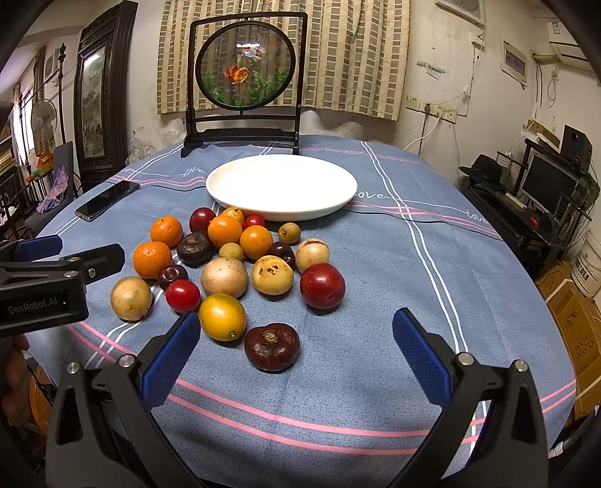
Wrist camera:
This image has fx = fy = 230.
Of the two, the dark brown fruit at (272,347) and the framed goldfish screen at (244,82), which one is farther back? The framed goldfish screen, I'd say.
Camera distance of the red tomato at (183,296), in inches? About 7 in from the camera.
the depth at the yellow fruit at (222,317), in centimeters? The camera is 16 cm from the yellow fruit at (222,317).
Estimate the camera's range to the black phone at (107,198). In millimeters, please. 359 mm.
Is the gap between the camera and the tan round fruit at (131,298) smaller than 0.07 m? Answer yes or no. No
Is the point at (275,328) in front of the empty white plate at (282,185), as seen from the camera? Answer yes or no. Yes
